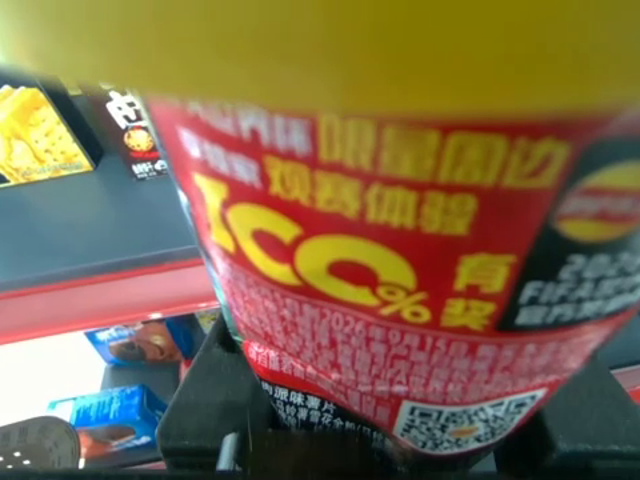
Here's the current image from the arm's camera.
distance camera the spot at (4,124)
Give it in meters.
0.340
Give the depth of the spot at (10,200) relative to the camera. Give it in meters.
0.363
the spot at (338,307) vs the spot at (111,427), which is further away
spot at (111,427)
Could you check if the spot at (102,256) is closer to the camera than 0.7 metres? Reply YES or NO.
YES
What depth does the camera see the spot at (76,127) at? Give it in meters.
0.358
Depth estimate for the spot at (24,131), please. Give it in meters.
0.346
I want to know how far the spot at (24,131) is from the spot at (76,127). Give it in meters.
0.036
